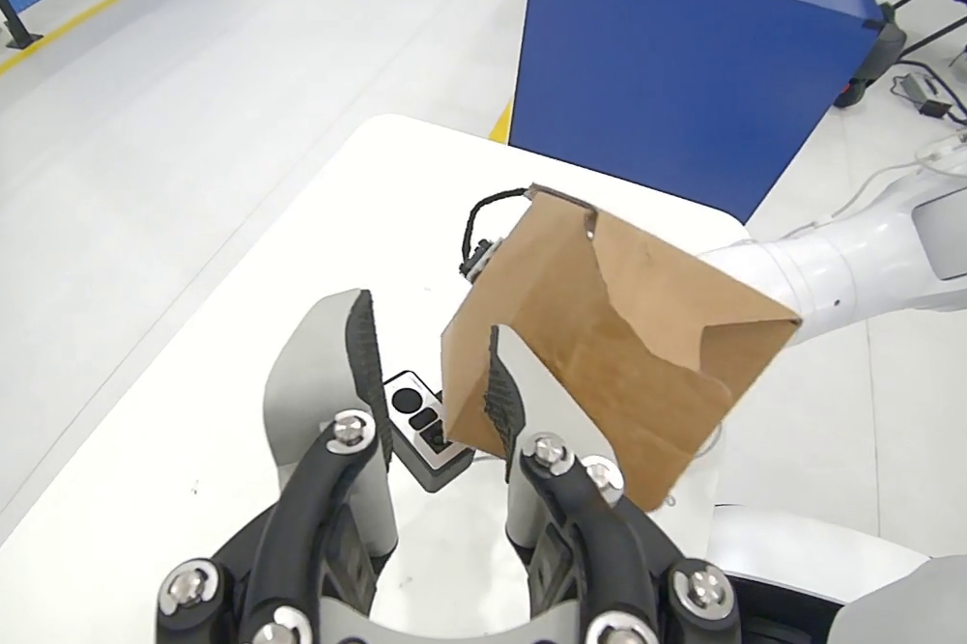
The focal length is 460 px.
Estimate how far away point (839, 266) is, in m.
0.31
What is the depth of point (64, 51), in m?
2.13
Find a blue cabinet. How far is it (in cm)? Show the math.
Location: (685, 71)
Edges: (525, 9), (831, 102)
Apparent size = √((831 − 525)² + (102 − 9)²) = 320 px
Real size ≈ 61.3 cm
Distance = focal length × real size / apparent size = 460 × 61.3 / 320 = 88.1 cm
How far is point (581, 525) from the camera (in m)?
0.08
